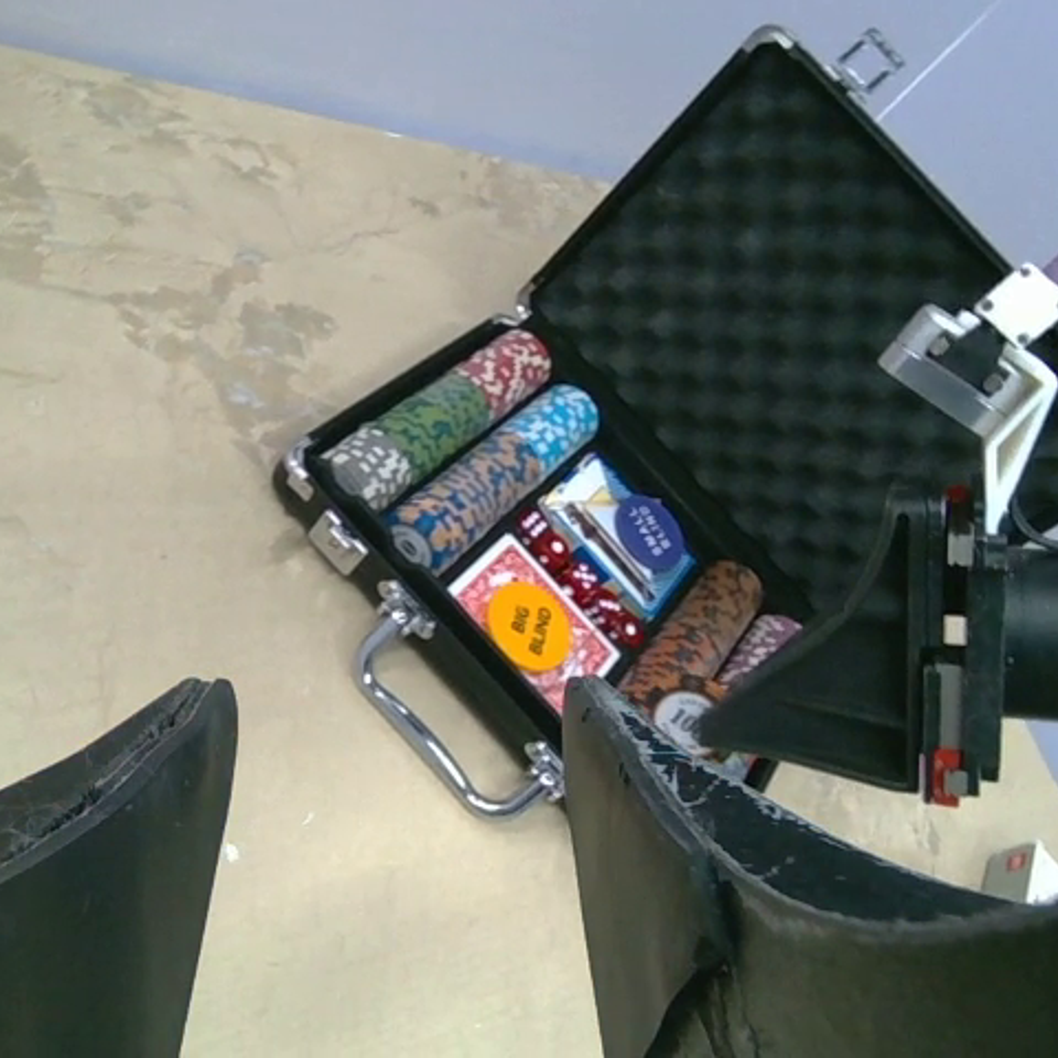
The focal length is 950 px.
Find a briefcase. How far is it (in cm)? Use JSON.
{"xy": [591, 497], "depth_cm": 55.0}
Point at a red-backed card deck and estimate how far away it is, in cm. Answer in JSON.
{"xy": [505, 563], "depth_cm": 50.2}
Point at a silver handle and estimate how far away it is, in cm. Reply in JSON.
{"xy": [402, 618], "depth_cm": 44.8}
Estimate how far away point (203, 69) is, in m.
0.59
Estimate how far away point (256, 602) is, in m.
0.45
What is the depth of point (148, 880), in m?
0.10
